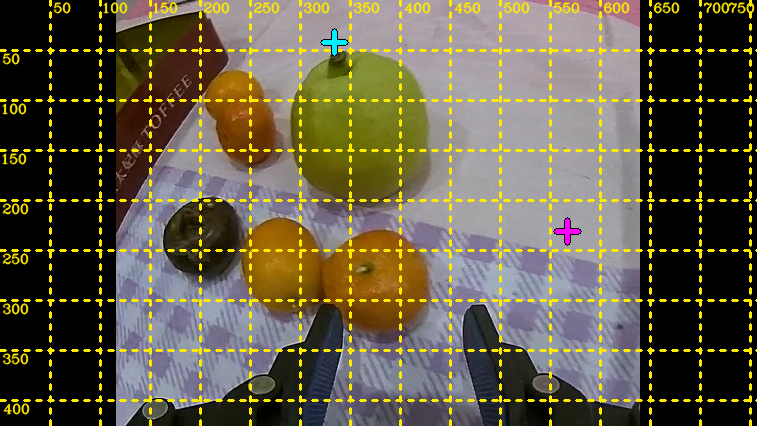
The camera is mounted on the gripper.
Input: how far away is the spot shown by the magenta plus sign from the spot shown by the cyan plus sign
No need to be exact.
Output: 211mm
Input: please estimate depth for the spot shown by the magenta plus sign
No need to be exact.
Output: 155mm
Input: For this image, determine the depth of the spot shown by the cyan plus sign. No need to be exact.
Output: 258mm
